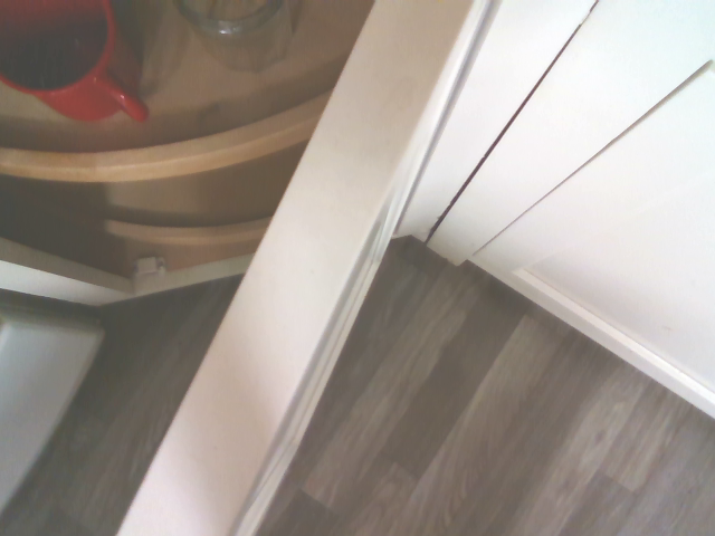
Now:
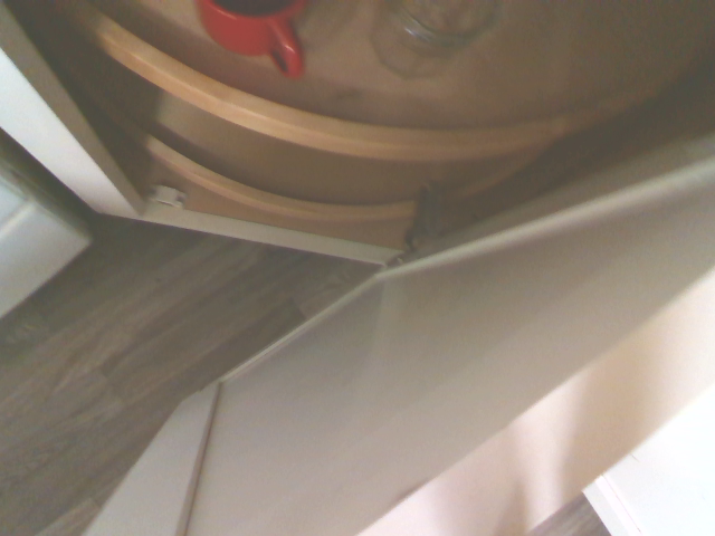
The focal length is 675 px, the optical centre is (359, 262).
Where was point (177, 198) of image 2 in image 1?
[157, 264]
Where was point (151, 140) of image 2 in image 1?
[108, 223]
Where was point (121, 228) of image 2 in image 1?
[129, 310]
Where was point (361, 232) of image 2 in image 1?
hidden
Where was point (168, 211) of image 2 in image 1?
[155, 279]
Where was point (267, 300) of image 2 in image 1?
hidden
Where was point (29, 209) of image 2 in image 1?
[6, 330]
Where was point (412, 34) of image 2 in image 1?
[224, 33]
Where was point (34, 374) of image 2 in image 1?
[107, 469]
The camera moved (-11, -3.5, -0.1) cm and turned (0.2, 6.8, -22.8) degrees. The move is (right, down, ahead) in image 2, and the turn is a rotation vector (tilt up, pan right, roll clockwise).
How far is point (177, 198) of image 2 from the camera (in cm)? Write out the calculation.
Match in image 1: (157, 264)
Lens distortion: small
Without the rotation = (157, 264) rotated by (-0.2, -6.8, 22.8) degrees = (84, 168)
Disparity in x = 84 - 177 = -93 px
Pixels from centre = 84 - 359 = -275 px
Depth = (focal length × move right - pixels from centre × move ahead) / disparity = (675 × (-11) - (-275) × (-0.1)) / (-93) = (-7425 - 27.5) / (-93) = -7452.5 / (-93) = 80.1 cm
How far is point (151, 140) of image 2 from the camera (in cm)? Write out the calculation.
Match in image 1: (108, 223)
Lens distortion: small
Without the rotation = (108, 223) rotated by (-0.2, -6.8, 22.8) degrees = (51, 108)
Disparity in x = 51 - 151 = -100 px
Pixels from centre = 51 - 359 = -308 px
Depth = (focal length × move right - pixels from centre × move ahead) / disparity = (675 × (-11) - (-308) × (-0.1)) / (-100) = (-7425 - 30.8) / (-100) = -7455.8 / (-100) = 74.6 cm
